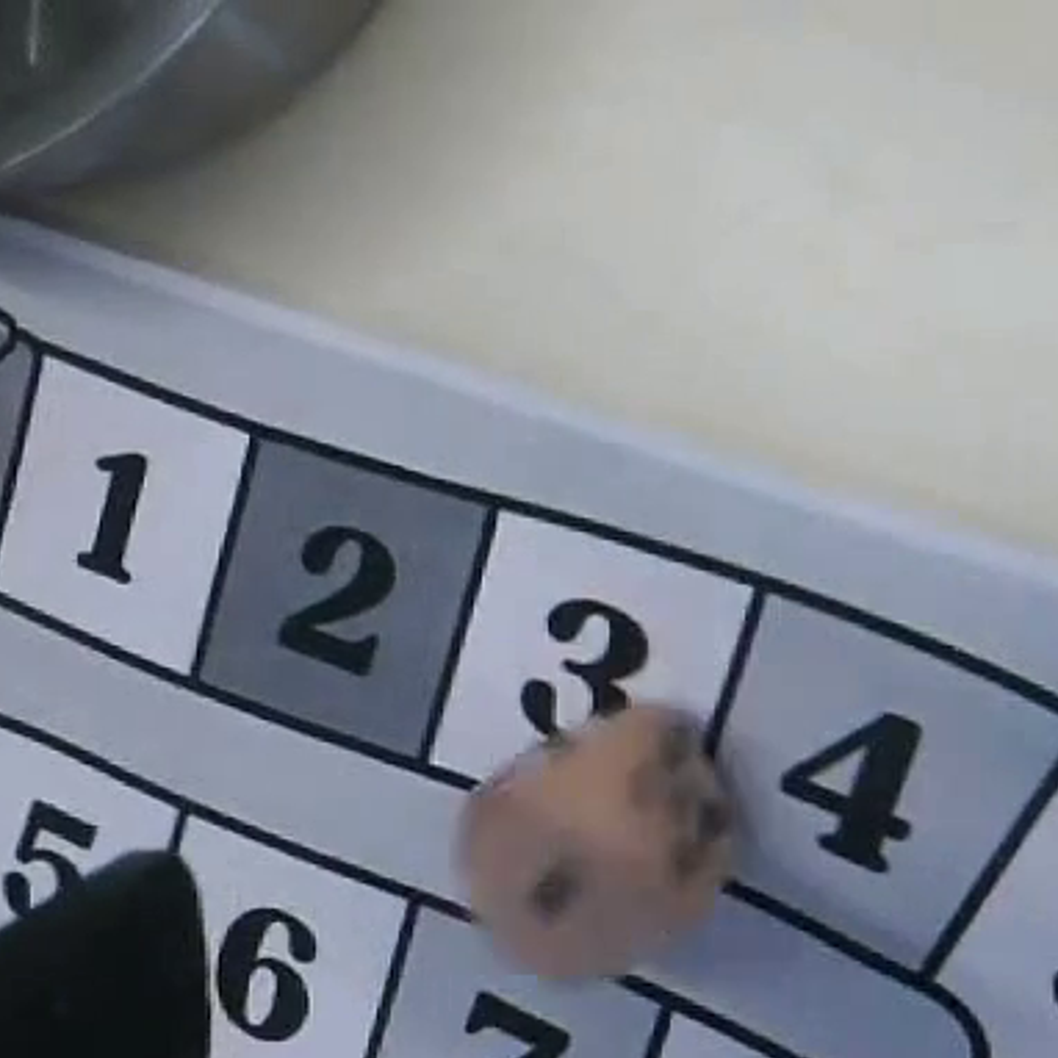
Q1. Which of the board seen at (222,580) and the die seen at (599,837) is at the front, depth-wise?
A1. die

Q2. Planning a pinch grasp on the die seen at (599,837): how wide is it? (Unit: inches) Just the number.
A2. 1.6

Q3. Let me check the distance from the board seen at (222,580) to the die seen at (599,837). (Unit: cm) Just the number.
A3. 8.8

